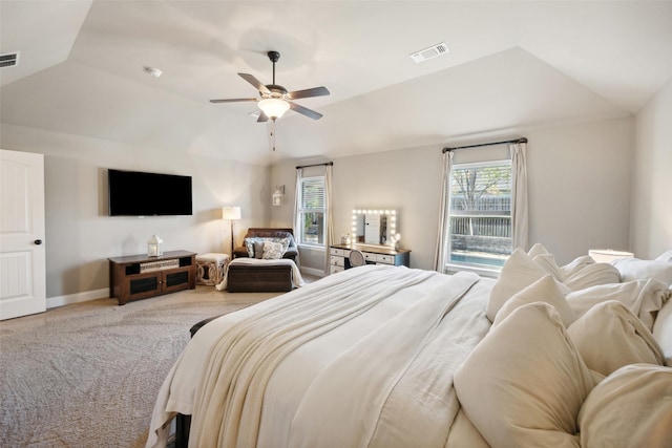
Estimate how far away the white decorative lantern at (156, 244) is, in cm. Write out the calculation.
Edge pixels: (155, 234), (155, 256)
Actual span ≈ 36.1 cm
Apparent span = 256 - 234 = 22 px
Focal length ≈ 280 px
Depth = focal length × actual span / apparent span = 280 × 36.1 / 22 = 459.5 cm
